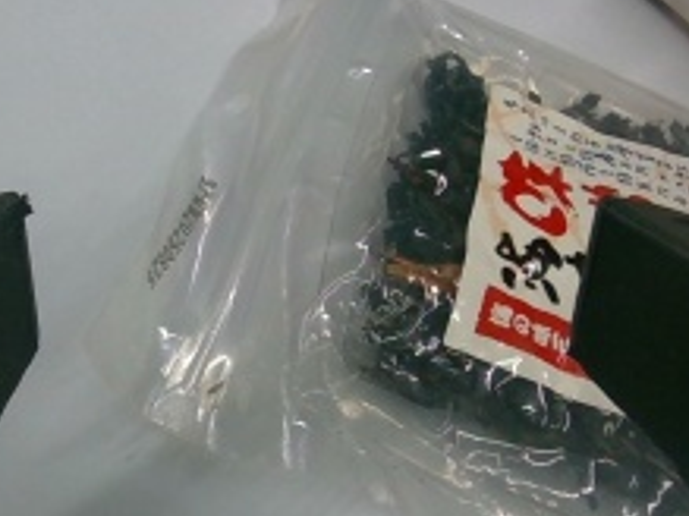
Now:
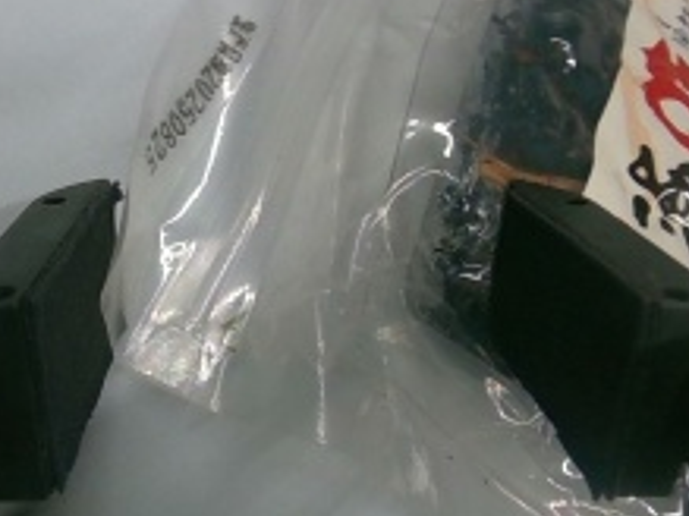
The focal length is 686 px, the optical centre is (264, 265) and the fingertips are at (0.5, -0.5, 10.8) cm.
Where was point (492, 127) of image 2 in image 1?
[390, 238]
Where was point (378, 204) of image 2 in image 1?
[315, 303]
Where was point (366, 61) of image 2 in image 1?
[297, 209]
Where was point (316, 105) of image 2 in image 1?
[272, 238]
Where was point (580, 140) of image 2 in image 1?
[456, 236]
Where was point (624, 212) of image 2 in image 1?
[496, 280]
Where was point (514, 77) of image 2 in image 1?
[405, 200]
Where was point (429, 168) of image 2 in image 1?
[350, 275]
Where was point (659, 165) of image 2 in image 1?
[517, 243]
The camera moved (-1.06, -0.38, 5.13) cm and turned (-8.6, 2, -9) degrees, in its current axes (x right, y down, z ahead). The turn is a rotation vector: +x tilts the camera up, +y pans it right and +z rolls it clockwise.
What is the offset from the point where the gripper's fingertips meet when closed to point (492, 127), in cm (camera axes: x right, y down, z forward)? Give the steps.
Match in image 1: (390, 238)
Lens distortion: small
Corrected for the turn = (390, 238) rotated by (8.6, -2, 9) degrees = (378, 153)
Disparity in x = 378 - 492 = -114 px
Pixels from centre = 378 - 264 = 114 px
Depth = (focal length · move right - pixels from centre · move ahead) / disparity = (686 · (-1.06) - 114 · 5.13) / (-114) = (-727.16 - 584.82) / (-114) = -1311.98 / (-114) = 11.5 cm
Right of the camera = (x - centre x) · depth / focal length = (492 - 264) · 11.5 / 686 = 3.8 cm
Down from the camera = (y - centre y) · depth / focal length = (127 - 265) · 11.5 / 686 = -2.3 cm
From the fingertips = (right, down, depth) - fingertips = (3.8, -2.3, 11.5) - (0.5, -0.5, 10.8) = (3.3, -1.8, 0.7) cm
Between the fingers? maybe
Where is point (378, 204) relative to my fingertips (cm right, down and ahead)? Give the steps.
Match in image 1: (315, 303)
Lens distortion: small
Corrected for the turn = (315, 303) rotated by (8.6, -2, 9) degrees = (293, 206)
Disparity in x = 293 - 378 = -85 px
Pixels from centre = 293 - 264 = 29 px
Depth = (focal length · move right - pixels from centre · move ahead) / disparity = (686 · (-1.06) - 29 · 5.13) / (-85) = (-727.16 - 148.77) / (-85) = -875.93 / (-85) = 10.3 cm
Right of the camera = (x - centre x) · depth / focal length = (378 - 264) · 10.3 / 686 = 1.7 cm
Down from the camera = (y - centre y) · depth / focal length = (204 - 265) · 10.3 / 686 = -0.9 cm
From the fingertips = (right, down, depth) - fingertips = (1.7, -0.9, 10.3) - (0.5, -0.5, 10.8) = (1.2, -0.4, -0.5) cm
Between the fingers? yes
